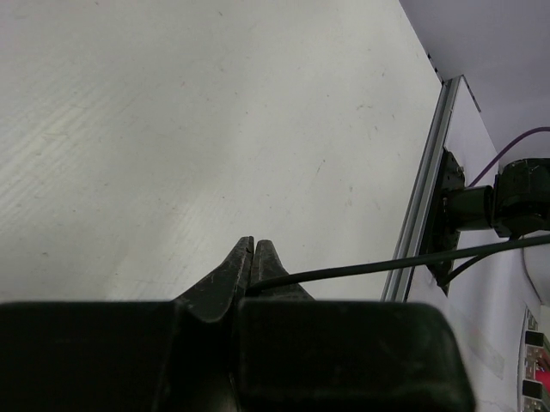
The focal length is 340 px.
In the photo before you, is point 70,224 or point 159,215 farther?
point 159,215

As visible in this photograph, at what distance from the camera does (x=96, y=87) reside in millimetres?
202

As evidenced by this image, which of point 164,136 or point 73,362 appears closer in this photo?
point 73,362

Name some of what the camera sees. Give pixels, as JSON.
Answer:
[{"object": "cord", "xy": [388, 263]}]

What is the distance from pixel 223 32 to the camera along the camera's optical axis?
27.1 centimetres

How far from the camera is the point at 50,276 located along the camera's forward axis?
0.577 feet

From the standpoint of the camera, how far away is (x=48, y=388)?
30 millimetres

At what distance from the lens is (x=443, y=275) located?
1.543ft

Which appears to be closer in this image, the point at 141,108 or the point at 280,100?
the point at 141,108

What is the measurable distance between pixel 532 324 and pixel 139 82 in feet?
3.15

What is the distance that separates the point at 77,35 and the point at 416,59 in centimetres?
47.6

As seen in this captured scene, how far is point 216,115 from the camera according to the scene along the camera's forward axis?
258 mm

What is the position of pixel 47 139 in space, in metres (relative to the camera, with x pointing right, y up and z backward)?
(-0.121, 0.038, -0.182)

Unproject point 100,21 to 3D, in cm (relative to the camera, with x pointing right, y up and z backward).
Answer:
(-10.5, 11.7, -20.8)

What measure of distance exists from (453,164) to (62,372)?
60.2cm

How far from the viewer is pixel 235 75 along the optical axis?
27.4cm

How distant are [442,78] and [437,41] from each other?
74 mm

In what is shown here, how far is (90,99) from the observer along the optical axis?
0.653ft
